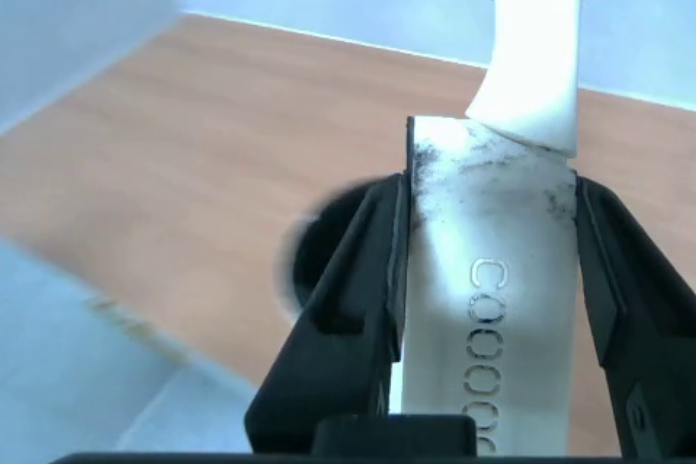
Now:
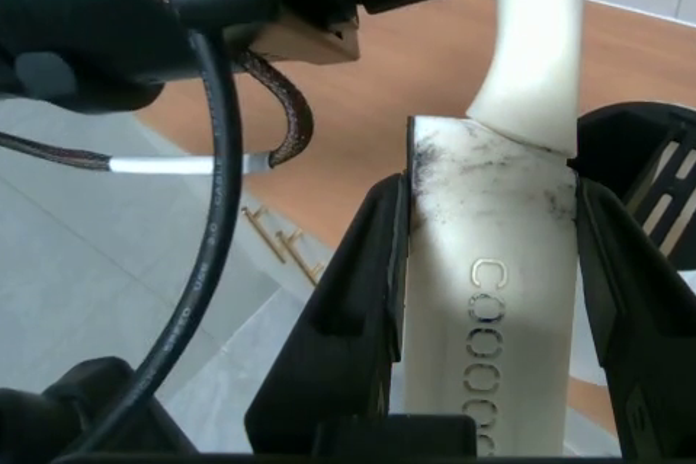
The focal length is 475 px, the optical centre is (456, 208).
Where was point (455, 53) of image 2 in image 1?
[306, 119]
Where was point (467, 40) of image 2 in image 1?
[319, 105]
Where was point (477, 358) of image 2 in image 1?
moved
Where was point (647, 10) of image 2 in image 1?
[474, 68]
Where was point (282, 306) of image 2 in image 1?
[184, 382]
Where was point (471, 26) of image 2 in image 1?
[324, 91]
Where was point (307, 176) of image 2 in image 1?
[149, 261]
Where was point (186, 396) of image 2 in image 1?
out of view
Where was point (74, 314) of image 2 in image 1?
out of view
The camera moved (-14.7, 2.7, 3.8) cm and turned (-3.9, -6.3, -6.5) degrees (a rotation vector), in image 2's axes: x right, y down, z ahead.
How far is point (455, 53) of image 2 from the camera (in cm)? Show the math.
In image 1: (306, 119)
Lens distortion: small
Without the rotation = (306, 119) rotated by (3.9, 6.3, 6.5) degrees = (372, 75)
Disparity in x = 372 − 455 = -83 px
Pixels from centre = 372 − 456 = -84 px
Depth = (focal length × move right − pixels from centre × move ahead) ÷ disparity = (475 × (-14.7) − (-84) × 3.8) ÷ (-83) = (-6982.5 − (-319.2)) ÷ (-83) = -6663.3 ÷ (-83) = 80.3 cm
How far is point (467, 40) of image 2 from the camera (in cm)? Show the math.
In image 1: (319, 105)
Lens distortion: small
Without the rotation = (319, 105) rotated by (3.9, 6.3, 6.5) degrees = (386, 62)
Disparity in x = 386 − 467 = -81 px
Pixels from centre = 386 − 456 = -70 px
Depth = (focal length × move right − pixels from centre × move ahead) ÷ disparity = (475 × (-14.7) − (-70) × 3.8) ÷ (-81) = (-6982.5 − (-266)) ÷ (-81) = -6716.5 ÷ (-81) = 82.9 cm
